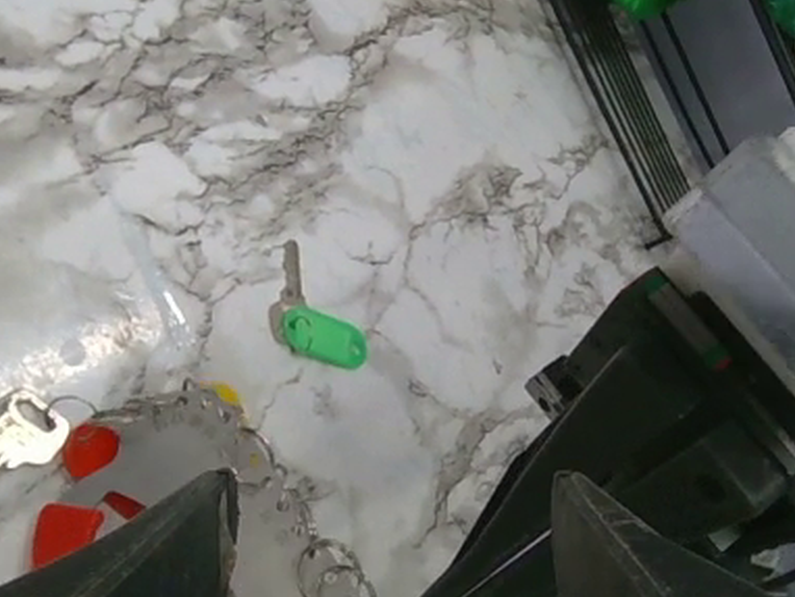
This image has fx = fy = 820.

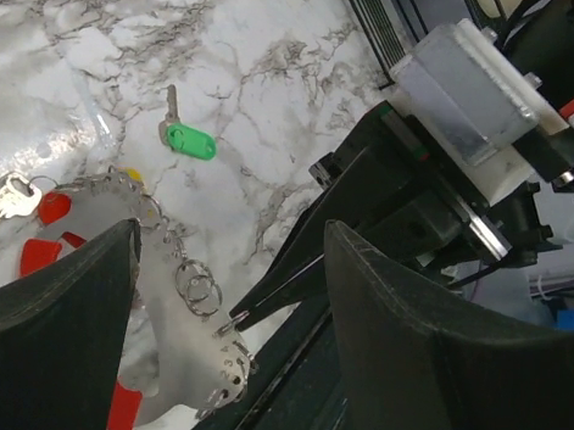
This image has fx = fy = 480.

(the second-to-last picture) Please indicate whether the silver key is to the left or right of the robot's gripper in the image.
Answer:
left
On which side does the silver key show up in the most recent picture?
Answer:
left
